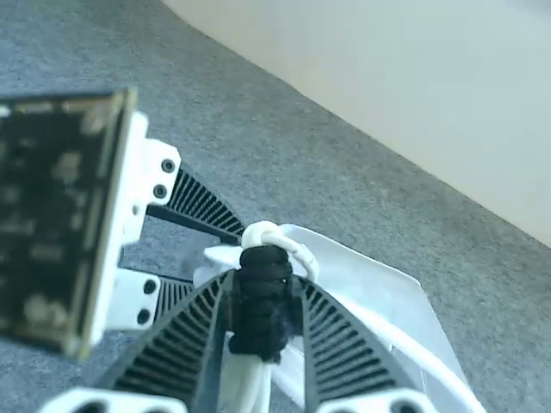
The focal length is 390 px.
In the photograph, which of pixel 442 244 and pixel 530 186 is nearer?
pixel 442 244

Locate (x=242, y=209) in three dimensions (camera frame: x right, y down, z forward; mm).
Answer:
(-40, 2, 353)

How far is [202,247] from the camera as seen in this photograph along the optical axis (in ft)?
1.018

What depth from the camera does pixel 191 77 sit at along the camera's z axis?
0.503 meters

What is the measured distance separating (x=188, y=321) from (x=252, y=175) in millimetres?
301

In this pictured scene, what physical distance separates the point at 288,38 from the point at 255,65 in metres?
0.067

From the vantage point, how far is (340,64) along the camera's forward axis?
515 millimetres

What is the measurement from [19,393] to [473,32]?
49.7 cm

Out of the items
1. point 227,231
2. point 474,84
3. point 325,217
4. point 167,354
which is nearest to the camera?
point 167,354

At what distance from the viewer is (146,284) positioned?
152 mm

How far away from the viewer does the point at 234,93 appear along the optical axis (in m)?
0.504

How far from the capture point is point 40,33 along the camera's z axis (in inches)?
19.00

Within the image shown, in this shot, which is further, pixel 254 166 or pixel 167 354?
pixel 254 166

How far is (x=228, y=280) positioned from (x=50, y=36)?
0.514m

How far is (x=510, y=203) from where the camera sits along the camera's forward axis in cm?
47.9

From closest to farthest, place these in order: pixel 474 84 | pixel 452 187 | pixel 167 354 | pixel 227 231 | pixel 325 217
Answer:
pixel 167 354 < pixel 227 231 < pixel 325 217 < pixel 474 84 < pixel 452 187

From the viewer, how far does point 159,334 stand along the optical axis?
3.65 inches

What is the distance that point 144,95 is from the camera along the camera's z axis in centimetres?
44.5

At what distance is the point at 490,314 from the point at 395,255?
94 millimetres

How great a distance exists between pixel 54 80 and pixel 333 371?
0.455 metres

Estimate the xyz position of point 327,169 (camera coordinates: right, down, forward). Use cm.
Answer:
(4.7, -4.3, 43.7)

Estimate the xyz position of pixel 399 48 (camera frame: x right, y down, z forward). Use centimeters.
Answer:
(13.6, -18.9, 46.4)
